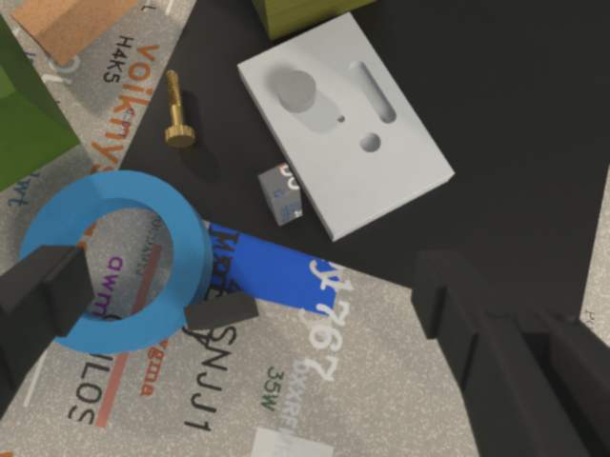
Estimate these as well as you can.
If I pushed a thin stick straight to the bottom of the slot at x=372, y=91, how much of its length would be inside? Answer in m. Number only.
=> 0.007
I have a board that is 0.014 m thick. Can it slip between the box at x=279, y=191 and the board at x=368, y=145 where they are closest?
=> Nope.
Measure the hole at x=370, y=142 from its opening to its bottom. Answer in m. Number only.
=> 0.007
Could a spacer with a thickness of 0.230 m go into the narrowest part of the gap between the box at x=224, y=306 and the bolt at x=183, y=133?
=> Nope.
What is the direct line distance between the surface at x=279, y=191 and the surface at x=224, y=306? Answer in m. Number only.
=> 0.067
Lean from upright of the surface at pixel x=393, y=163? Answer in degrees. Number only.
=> 90
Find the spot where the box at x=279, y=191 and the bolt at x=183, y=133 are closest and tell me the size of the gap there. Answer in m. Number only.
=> 0.067
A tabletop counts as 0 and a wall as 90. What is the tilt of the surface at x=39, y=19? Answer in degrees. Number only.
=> 0
